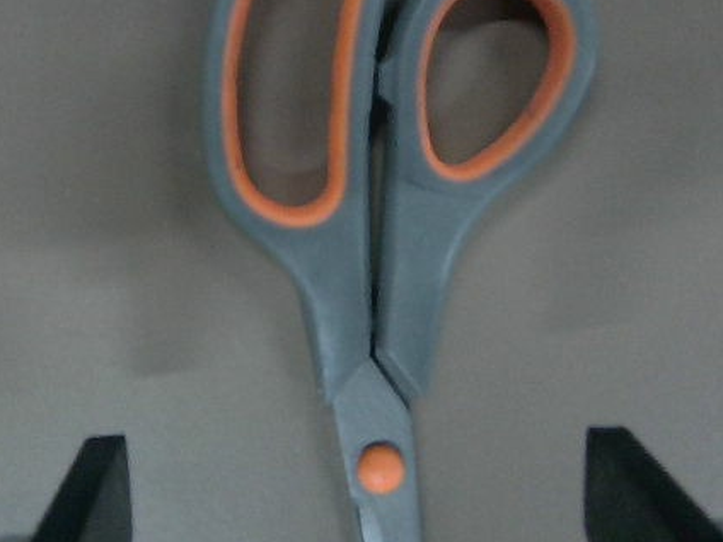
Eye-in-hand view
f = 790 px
If I want the jaws centered on the handle near 318,239 vertically in the wrist view, how far up or down do I go, in centimeters? Answer in JSON. Positive means up. -> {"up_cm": 4.3}
Please tell me the depth of the handle near 318,239 as seen from the camera. Report lengths in centimeters. Answer in JSON. -> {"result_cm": 15.9}
how far is the handle near 318,239 off the gripper centerline, left or right, in centimeters? Answer in JSON. Count right as positive. -> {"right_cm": -0.7}
